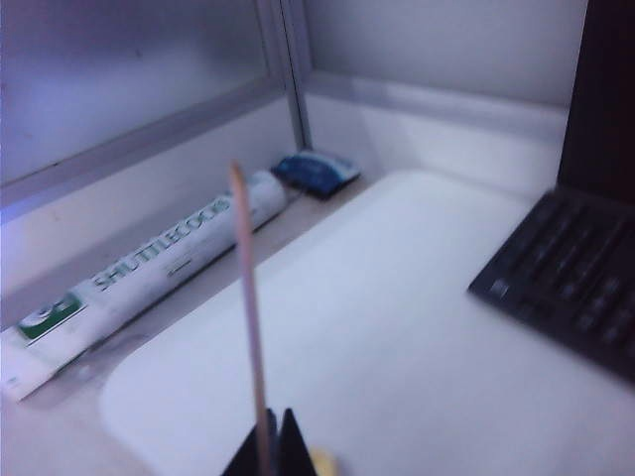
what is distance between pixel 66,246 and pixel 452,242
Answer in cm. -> Roughly 48 cm in a straight line.
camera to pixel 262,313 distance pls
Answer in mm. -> Roughly 459 mm from the viewpoint.
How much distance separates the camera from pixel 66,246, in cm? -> Approximately 59 cm.
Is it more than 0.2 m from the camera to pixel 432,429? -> Yep.
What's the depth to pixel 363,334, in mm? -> About 420 mm.
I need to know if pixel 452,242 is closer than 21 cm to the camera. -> Nope.
